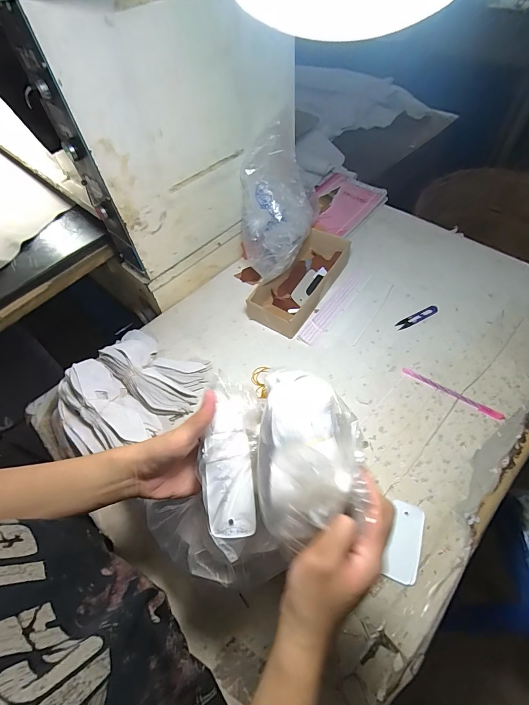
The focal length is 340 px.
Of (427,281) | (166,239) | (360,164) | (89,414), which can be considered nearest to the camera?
(89,414)

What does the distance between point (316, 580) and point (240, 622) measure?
0.28m

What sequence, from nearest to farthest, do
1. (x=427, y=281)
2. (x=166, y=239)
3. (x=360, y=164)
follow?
(x=166, y=239) < (x=427, y=281) < (x=360, y=164)

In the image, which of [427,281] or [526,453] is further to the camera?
[427,281]

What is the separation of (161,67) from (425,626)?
2.867 ft

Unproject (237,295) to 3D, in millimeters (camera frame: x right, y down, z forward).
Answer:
(-66, -136, 813)

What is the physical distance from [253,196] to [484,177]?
48.13 inches

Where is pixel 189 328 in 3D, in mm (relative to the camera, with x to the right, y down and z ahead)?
(-169, -53, 759)

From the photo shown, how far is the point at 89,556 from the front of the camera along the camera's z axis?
349 mm

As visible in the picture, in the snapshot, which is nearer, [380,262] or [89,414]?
[89,414]

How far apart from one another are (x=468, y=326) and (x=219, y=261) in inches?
22.94

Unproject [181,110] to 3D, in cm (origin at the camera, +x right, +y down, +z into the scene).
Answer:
(-14.2, -41.3, 57.8)

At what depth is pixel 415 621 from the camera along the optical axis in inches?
17.67

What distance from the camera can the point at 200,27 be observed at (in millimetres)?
520

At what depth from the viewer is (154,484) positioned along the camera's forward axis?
1.216ft

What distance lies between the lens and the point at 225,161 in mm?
691

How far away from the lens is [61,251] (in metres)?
0.75

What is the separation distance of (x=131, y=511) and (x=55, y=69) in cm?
65.7

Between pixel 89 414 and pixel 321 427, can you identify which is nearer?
pixel 321 427

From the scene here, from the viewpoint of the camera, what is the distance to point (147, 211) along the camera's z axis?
2.043 feet

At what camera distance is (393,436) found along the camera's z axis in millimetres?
592

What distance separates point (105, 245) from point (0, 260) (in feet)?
0.71

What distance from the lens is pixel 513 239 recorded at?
1643mm
